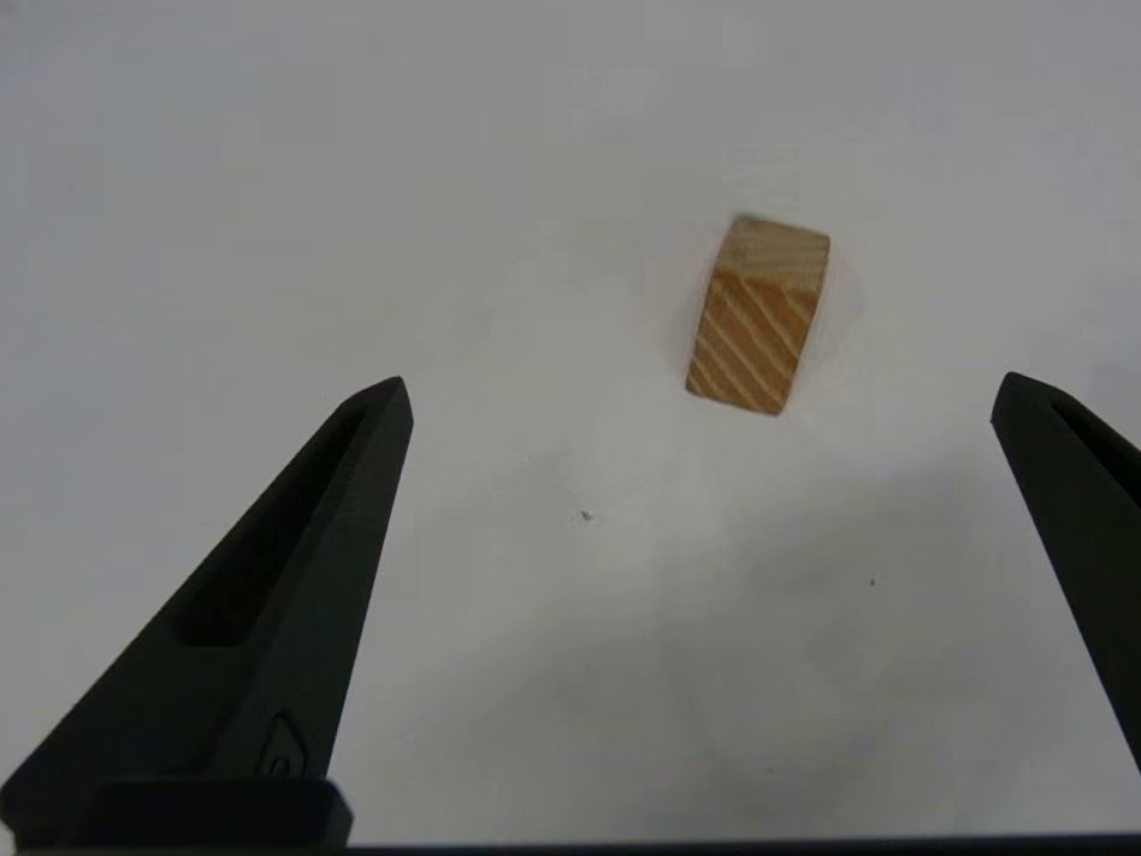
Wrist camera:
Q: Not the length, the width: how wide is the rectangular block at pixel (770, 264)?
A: about 2.4 cm
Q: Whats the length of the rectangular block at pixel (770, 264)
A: about 4.7 cm
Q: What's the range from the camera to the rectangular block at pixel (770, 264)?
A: about 18.0 cm
